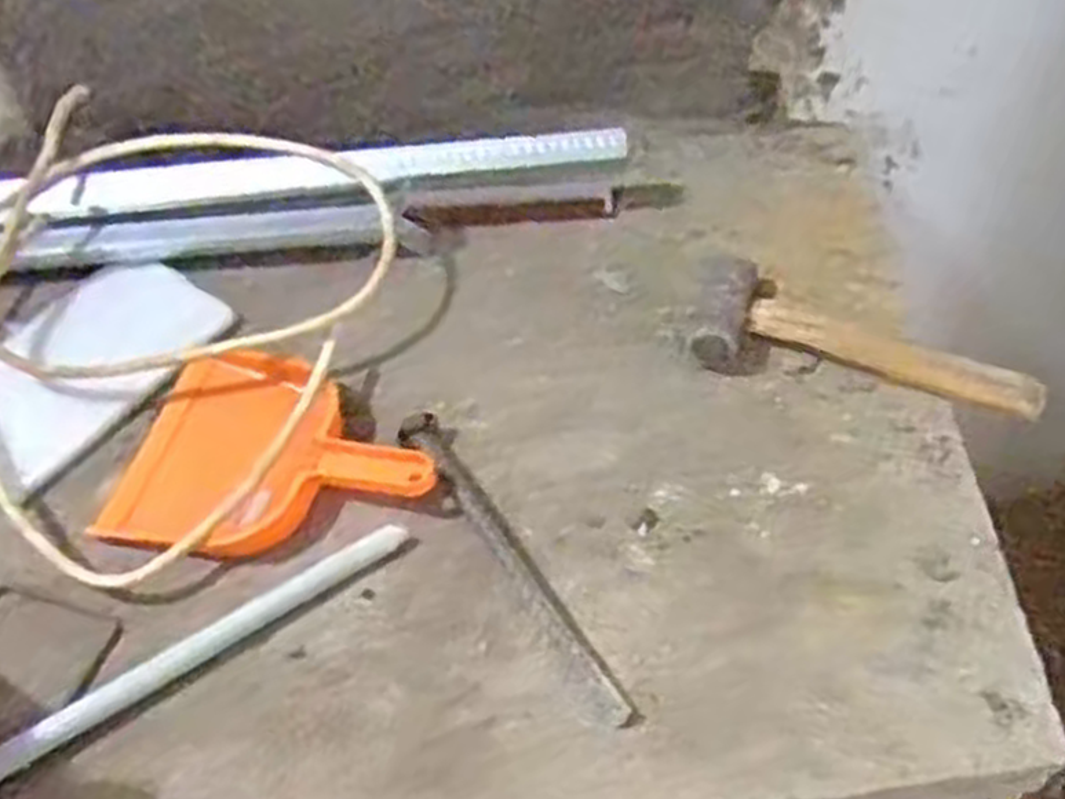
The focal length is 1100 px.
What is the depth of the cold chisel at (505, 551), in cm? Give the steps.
Edge pixels: (407, 417), (631, 727)
Actual size ~ 24.9 cm
Apparent size = sqrt((631 - 407)**2 + (727 - 417)**2) = 382 px
Distance = focal length * actual size / apparent size = 1100 * 24.9 / 382 = 71.7 cm
